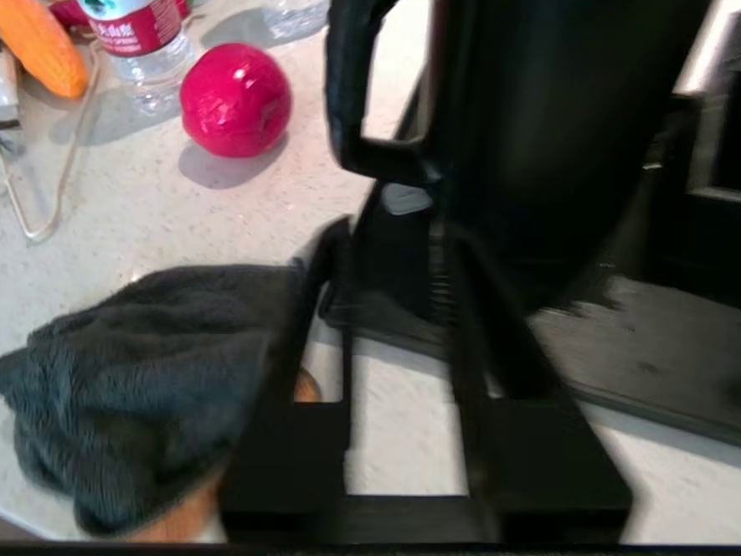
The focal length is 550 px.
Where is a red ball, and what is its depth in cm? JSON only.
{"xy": [235, 100], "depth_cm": 36.1}
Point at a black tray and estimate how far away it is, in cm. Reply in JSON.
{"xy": [691, 371], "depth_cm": 29.5}
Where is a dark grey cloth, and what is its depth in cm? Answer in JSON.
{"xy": [147, 379], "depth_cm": 28.2}
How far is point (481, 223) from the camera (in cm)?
32.2
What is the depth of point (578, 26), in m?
0.205
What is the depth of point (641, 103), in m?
0.239
